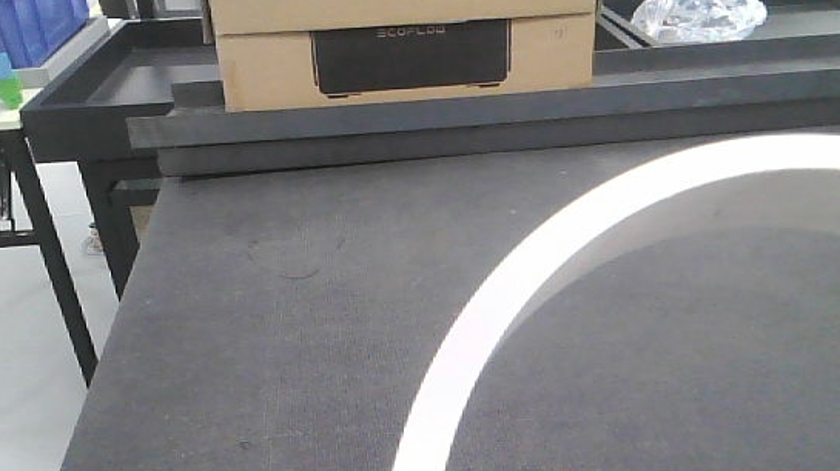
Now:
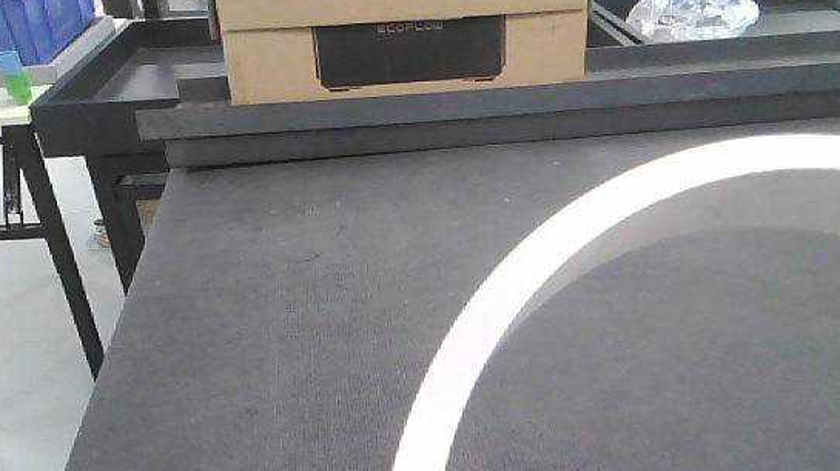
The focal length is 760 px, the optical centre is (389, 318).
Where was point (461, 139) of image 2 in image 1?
[464, 147]
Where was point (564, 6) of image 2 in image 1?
[572, 9]
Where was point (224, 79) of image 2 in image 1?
[220, 83]
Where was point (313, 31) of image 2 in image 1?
[311, 35]
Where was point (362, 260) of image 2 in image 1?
[363, 277]
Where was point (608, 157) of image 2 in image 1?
[616, 165]
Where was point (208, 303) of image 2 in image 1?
[201, 324]
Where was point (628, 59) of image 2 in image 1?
[635, 62]
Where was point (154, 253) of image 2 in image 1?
[144, 269]
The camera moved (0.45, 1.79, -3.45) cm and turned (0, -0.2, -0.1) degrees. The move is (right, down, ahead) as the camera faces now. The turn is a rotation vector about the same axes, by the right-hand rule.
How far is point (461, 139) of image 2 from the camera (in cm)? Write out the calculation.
Same point in image 1: (464, 147)
Lens distortion: small
With the camera's turn undone = (464, 147) rotated by (0, 0.2, 0.1) degrees = (467, 147)
Shift in y = 147 - 139 = 8 px, too small to triangulate
Depth ≈ 98.4 cm
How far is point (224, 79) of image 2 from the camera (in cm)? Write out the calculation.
Same point in image 1: (220, 83)
Lens distortion: small
With the camera's turn undone = (220, 83) rotated by (0, 0.2, 0.1) degrees = (223, 83)
Shift in y = 83 - 79 = 4 px, too small to triangulate
Depth ≈ 103.1 cm
